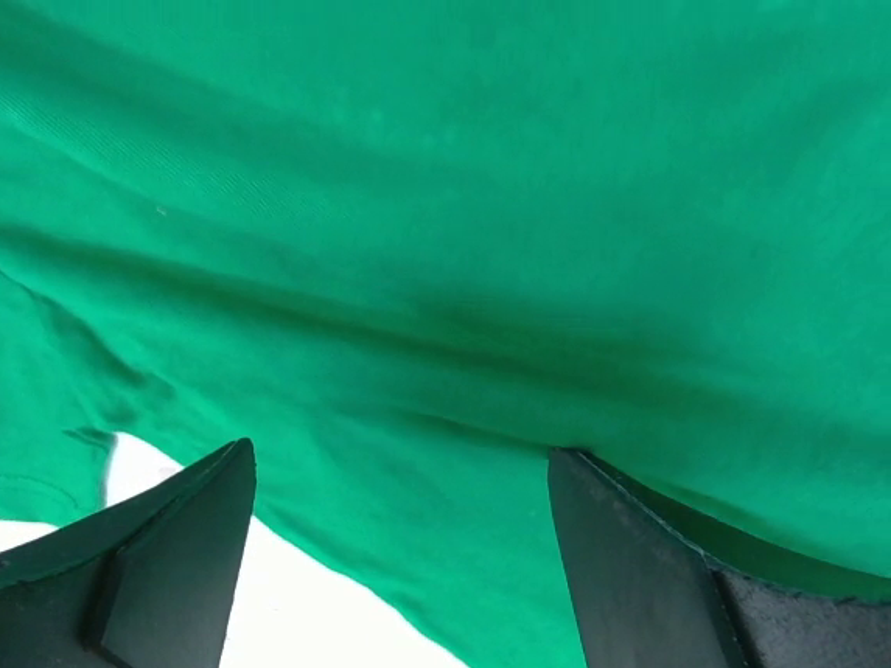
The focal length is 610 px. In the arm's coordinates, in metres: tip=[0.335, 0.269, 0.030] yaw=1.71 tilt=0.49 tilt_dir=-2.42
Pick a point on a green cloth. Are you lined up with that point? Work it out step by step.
Green cloth: at (412, 244)
Spot straight below the gripper: (417, 423)
Error right in the picture ≈ -0.001 m
Error up in the picture ≈ 0.049 m
Picture right, in the arm's axes = (cos(yaw), sin(yaw)) = (cos(1.71), sin(1.71)) = (-0.139, 0.990)
Picture up, in the arm's axes = (-sin(yaw), cos(yaw)) = (-0.990, -0.139)
Move = error right × picture right + error up × picture up = -0.001 × (-0.139, 0.990) + 0.049 × (-0.990, -0.139) = (-0.048, -0.008) m
Target = tip + move = (0.335, 0.269) + (-0.048, -0.008) = (0.287, 0.261) m
Distance to move = √((-0.048)² + (-0.008)²) = 0.049 m
Lined up (within 0.02 m)? 0.049 ≥ 0.02, so no
